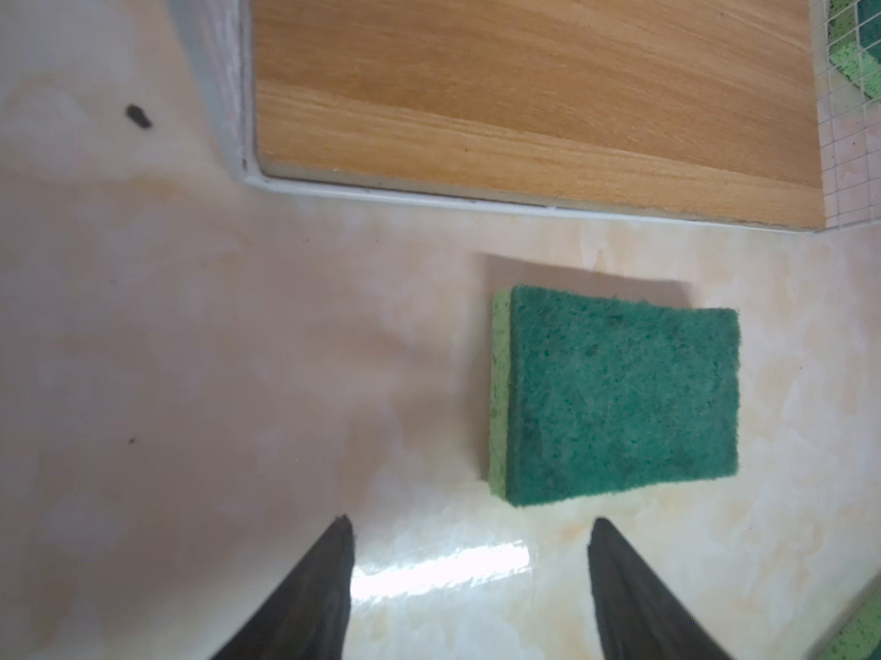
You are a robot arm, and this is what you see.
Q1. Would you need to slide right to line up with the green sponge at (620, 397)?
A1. Yes.

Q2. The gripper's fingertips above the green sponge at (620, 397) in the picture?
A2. No.

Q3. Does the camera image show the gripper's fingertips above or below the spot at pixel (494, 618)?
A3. Above.

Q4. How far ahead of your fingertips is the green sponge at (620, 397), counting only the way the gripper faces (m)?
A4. 0.051 metres.

